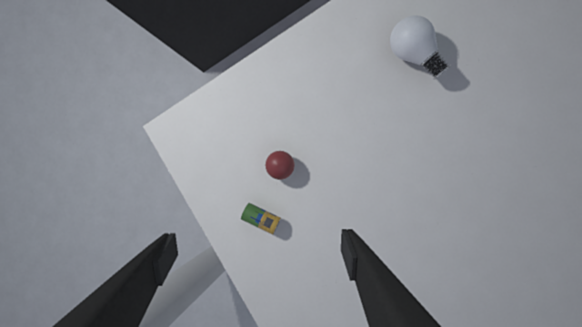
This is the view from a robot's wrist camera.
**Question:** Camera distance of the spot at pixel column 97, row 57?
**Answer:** By my estimate, the spot at pixel column 97, row 57 is 124.8 cm from the camera.

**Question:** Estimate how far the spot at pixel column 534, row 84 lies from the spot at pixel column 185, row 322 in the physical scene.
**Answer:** The segment joining the spot at pixel column 185, row 322 and the spot at pixel column 534, row 84 has a length of 126.9 cm.

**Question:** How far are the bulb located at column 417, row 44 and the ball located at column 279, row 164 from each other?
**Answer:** As the crow flies, the bulb located at column 417, row 44 to the ball located at column 279, row 164 is 22.4 cm.

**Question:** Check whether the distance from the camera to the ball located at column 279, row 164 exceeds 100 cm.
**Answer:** No.

